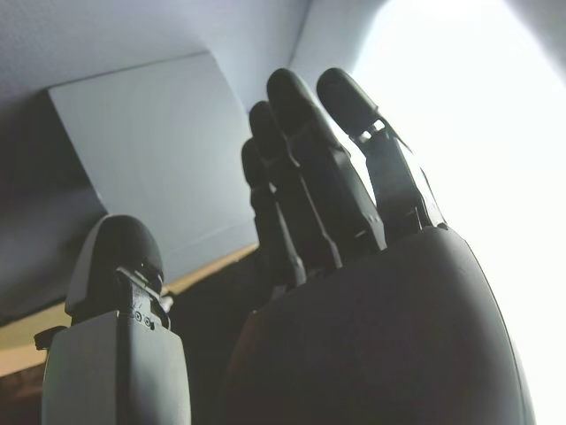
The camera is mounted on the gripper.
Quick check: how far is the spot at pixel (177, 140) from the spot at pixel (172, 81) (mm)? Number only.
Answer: 61
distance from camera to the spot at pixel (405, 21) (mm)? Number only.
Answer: 215
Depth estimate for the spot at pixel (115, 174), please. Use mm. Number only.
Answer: 226
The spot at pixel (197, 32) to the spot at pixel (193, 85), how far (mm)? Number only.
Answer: 45
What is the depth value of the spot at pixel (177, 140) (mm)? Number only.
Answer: 250
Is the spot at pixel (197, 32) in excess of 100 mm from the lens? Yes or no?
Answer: Yes.
